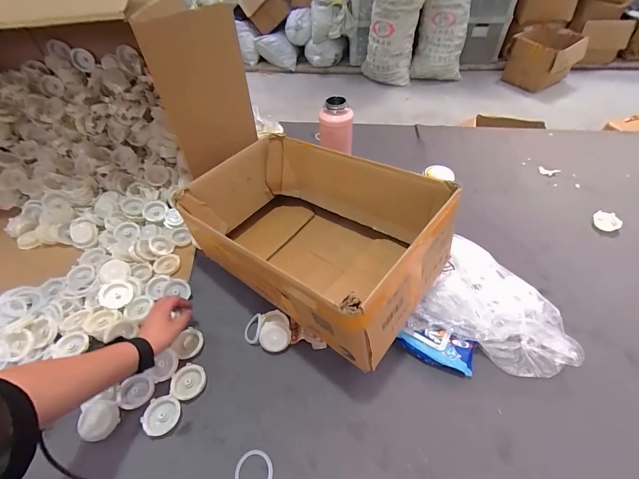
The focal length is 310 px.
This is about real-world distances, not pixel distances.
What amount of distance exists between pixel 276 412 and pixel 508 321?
0.457 m

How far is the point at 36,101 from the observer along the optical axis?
872mm

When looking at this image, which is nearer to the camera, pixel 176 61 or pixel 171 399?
pixel 171 399

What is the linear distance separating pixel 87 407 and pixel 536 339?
2.589 ft

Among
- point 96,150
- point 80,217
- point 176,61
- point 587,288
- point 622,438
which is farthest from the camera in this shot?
point 176,61

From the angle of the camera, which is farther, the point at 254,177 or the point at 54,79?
the point at 54,79

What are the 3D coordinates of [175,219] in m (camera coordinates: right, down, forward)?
(-0.375, -0.054, 0.820)

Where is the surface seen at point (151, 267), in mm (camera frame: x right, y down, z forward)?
(-404, 66, 757)

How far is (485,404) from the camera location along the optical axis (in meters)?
0.545

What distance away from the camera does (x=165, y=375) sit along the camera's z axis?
0.580 meters

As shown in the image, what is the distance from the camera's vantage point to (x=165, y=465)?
0.499 meters

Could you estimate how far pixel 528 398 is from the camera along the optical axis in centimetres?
54.6

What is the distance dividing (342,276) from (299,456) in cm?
32.9

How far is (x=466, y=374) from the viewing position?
0.558 metres

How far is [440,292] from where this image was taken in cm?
60.7

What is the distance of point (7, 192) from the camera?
2.888 feet

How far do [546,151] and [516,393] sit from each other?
2.764ft

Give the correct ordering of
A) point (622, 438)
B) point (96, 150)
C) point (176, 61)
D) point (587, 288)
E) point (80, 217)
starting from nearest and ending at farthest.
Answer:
point (622, 438)
point (587, 288)
point (80, 217)
point (96, 150)
point (176, 61)

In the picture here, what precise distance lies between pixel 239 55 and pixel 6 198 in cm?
79.0

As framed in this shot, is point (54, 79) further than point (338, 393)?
Yes

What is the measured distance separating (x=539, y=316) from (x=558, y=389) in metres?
0.126

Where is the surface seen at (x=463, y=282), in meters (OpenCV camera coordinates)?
(0.298, 0.088, 0.649)

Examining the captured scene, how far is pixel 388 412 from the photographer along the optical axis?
53.6 cm
